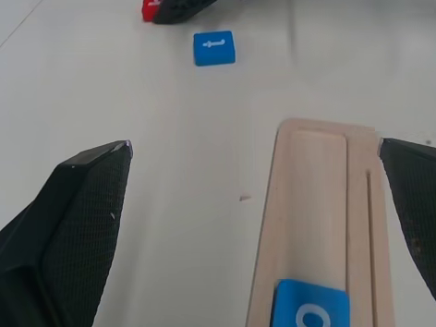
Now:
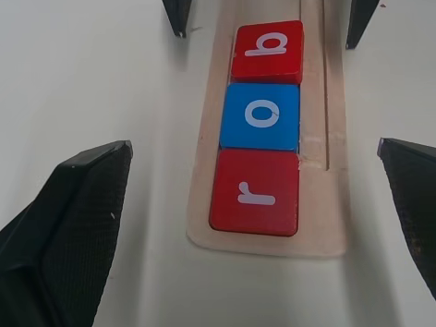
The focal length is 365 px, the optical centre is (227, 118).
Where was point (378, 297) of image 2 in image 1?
out of view
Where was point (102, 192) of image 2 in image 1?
on the gripper
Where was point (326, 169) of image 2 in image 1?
out of view
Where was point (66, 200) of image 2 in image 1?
on the gripper
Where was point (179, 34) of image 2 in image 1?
hidden
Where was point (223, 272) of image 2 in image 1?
out of view
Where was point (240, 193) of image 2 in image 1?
out of view
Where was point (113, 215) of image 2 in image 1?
on the gripper
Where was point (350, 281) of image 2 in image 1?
out of view
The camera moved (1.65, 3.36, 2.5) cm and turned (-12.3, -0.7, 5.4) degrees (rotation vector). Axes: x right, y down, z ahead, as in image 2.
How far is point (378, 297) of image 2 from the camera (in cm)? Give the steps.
Same point in image 1: out of view, so can't triangulate
Depth by eye ≈ 10.9 cm
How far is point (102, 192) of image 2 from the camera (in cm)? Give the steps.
Same point in image 1: it moves with the camera, so can't triangulate
Depth by eye ≈ 8.0 cm
